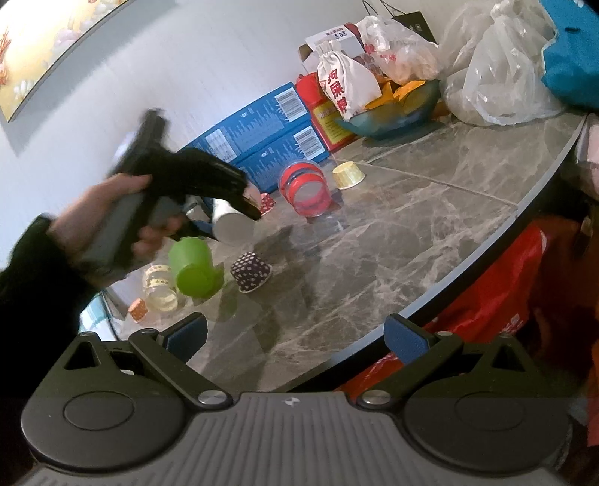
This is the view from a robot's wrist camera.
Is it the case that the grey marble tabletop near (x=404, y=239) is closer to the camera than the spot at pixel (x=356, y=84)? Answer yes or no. yes
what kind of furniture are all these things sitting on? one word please table
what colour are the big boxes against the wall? the big boxes by the wall are blue.
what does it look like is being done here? someone seems to be using a hand-held gripper to handle the small cups.
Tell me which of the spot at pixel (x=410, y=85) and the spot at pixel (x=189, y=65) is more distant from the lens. spot at pixel (x=189, y=65)
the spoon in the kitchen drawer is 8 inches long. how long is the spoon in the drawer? 8 inches long
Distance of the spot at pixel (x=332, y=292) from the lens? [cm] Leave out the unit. 24.4
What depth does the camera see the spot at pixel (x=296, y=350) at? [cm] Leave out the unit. 21.0
